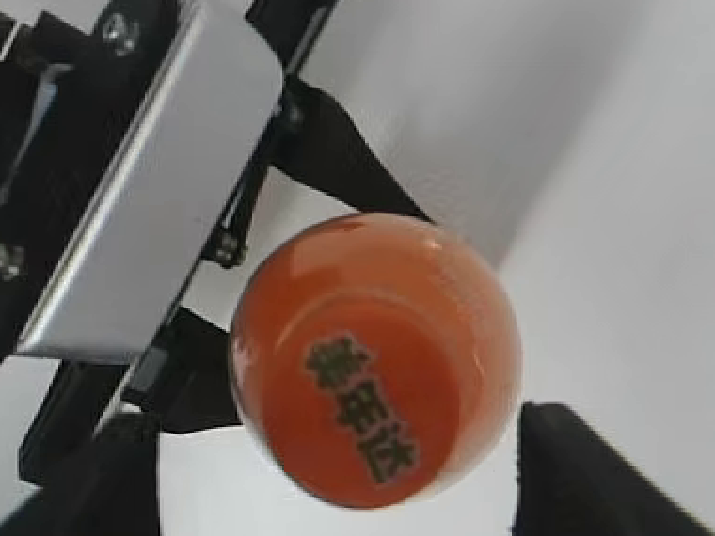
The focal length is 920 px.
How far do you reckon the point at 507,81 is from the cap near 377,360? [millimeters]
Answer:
257 mm
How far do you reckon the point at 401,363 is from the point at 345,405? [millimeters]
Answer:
9 mm
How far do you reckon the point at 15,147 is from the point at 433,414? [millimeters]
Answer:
130 mm
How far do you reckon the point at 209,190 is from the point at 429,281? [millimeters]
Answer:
43 mm
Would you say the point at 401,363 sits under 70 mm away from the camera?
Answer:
nope
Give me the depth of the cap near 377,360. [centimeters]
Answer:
12.4 cm
